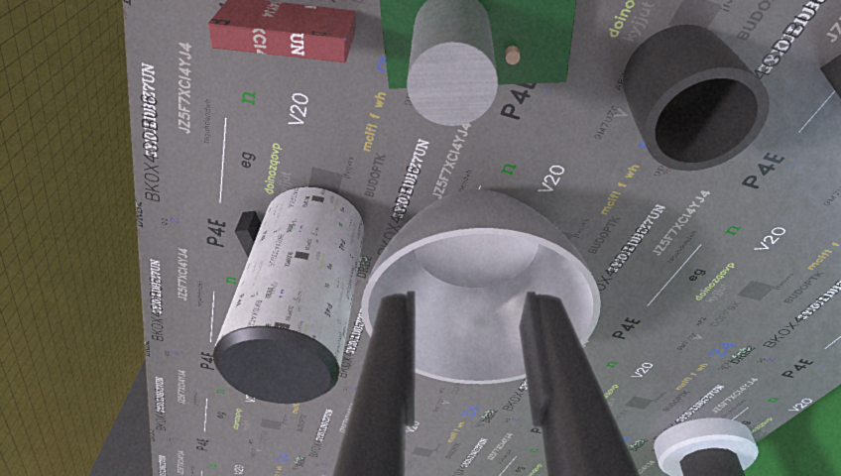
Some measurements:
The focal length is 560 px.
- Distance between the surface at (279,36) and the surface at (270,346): 0.148 metres
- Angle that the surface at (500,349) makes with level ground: 72 degrees
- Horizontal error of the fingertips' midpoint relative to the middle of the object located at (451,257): 0.173 metres
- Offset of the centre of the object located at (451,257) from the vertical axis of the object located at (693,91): 0.157 metres
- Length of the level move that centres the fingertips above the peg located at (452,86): 0.024 metres
